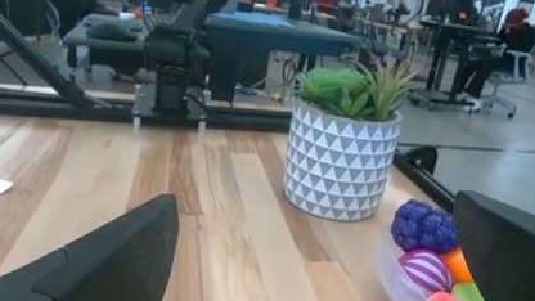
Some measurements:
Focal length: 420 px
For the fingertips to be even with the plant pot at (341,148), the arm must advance 32.9 centimeters.
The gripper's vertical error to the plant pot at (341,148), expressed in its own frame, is 11.7 centimeters down.
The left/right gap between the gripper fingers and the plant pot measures 5.8 centimeters to the right.
